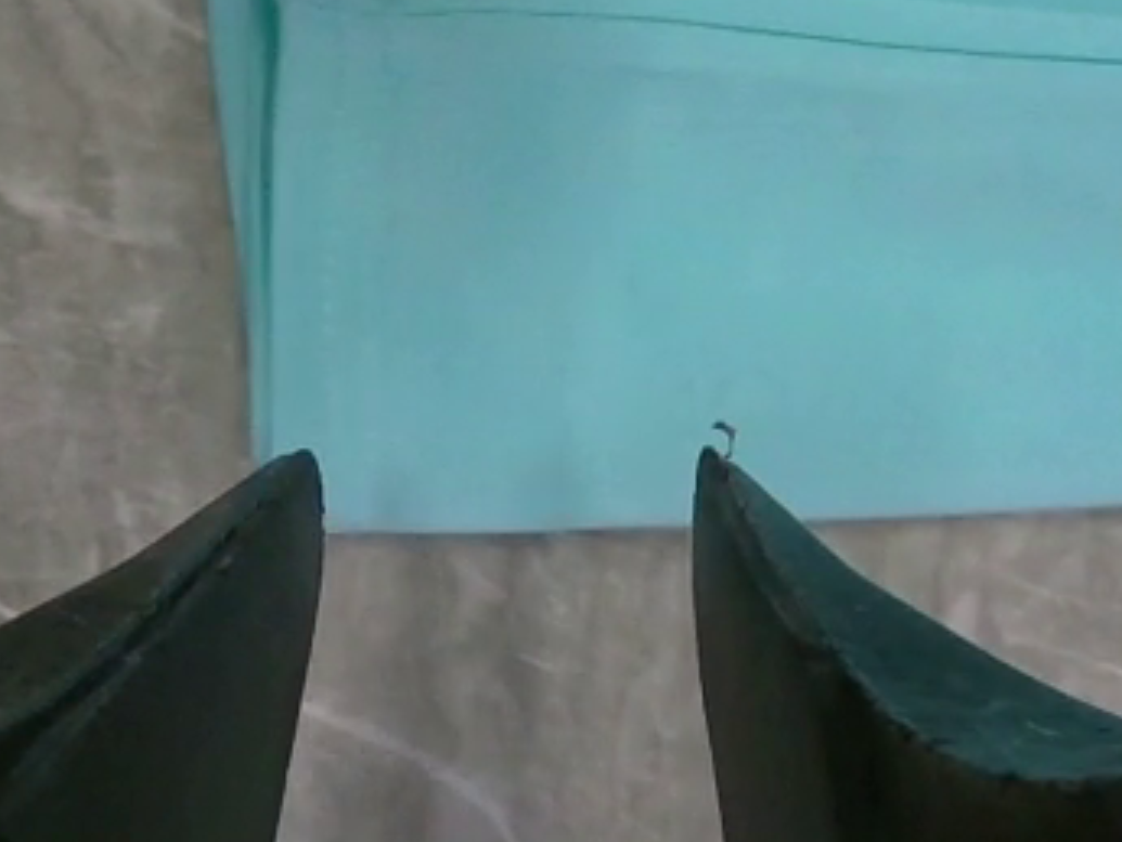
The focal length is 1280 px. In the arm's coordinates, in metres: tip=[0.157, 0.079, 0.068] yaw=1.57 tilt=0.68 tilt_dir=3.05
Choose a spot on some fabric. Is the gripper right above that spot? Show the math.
Fabric: at (928, 21)
Spot straight below the gripper: (487, 372)
Offset right in the image ≈ 0.071 m
Offset up in the image ≈ 0.056 m
Image right, in the arm's axes = (cos(yaw), sin(yaw)) = (cos(1.57), sin(1.57)) = (0.001, 1.000)
Image up, in the arm's axes = (-sin(yaw), cos(yaw)) = (-1.000, 0.001)
Move = offset right × image right + offset up × image up = 0.071 × (0.001, 1.000) + 0.056 × (-1.000, 0.001) = (-0.056, 0.071) m
New position = tip + move = (0.157, 0.079) + (-0.056, 0.071) = (0.101, 0.150) m
Length of the move = √((-0.056)² + 0.071²) = 0.090 m
Lined up (within 0.02 m)? 0.090 ≥ 0.02, so no
